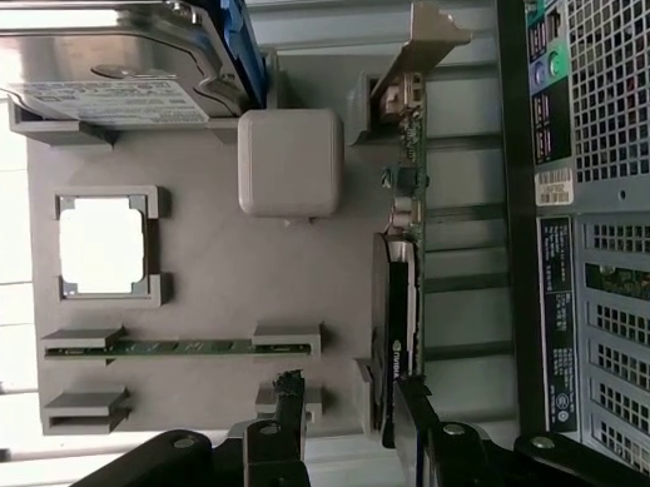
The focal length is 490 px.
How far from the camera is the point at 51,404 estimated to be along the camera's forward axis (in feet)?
0.84

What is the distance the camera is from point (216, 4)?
5.09 inches

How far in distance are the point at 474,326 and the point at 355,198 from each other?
0.331 ft

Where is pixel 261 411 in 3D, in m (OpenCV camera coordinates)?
(-0.033, 0.088, 0.256)

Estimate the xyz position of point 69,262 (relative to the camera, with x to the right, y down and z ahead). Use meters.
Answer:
(-0.133, 0.010, 0.255)

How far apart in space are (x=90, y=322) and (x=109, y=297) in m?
0.02

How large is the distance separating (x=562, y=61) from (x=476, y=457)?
20.1 cm

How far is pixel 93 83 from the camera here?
6.83 inches

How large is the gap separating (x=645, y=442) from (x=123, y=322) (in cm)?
26.4

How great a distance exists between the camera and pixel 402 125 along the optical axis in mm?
234

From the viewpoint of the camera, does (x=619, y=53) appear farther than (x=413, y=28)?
Yes

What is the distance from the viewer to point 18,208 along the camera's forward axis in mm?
275

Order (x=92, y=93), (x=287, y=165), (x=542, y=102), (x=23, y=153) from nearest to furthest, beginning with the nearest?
(x=287, y=165)
(x=92, y=93)
(x=542, y=102)
(x=23, y=153)

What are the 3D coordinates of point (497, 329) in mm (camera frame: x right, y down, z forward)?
(100, 50, 283)

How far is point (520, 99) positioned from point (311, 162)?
17.6 cm

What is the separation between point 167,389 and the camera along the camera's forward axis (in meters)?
0.28

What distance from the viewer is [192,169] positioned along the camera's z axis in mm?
272

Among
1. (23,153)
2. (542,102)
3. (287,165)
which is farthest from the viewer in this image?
(23,153)

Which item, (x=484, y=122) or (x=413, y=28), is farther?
(x=484, y=122)

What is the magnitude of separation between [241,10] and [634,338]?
8.36 inches

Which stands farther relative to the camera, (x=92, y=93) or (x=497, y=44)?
(x=497, y=44)

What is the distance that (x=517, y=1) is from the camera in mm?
257

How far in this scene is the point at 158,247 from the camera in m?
0.27
